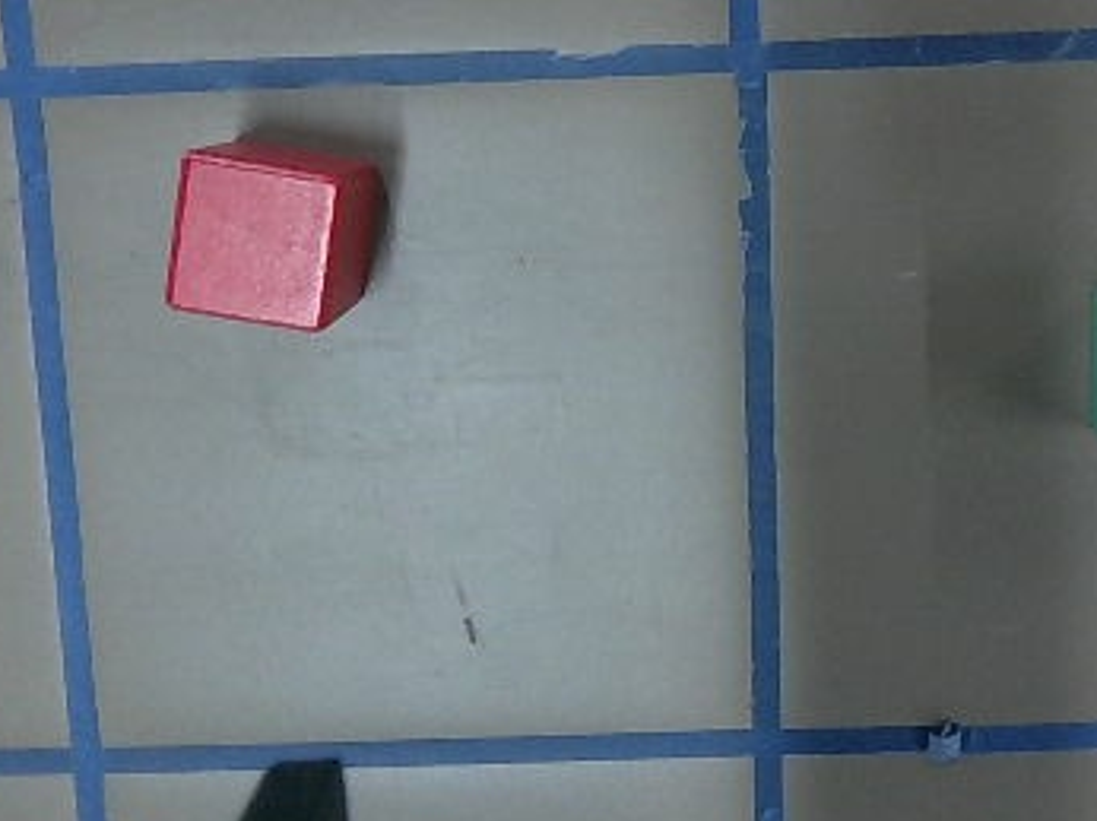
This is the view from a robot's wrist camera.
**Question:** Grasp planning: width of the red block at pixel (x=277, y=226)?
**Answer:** Around 61 mm.

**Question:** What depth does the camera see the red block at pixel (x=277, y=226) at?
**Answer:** Around 440 mm.

